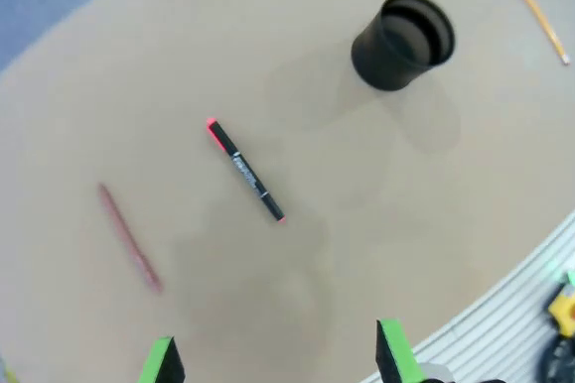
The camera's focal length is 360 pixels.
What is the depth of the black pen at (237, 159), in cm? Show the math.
Physical size ≈ 13.9 cm
Edges: (207, 119), (284, 221)
Apparent size = √((284 - 207)² + (221 - 119)²) = 128 px
Distance from the camera = focal length · physical size / apparent size = 360 · 13.9 / 128 = 39.1 cm
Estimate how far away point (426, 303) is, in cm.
41.9
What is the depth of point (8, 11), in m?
1.18
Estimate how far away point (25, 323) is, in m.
0.40
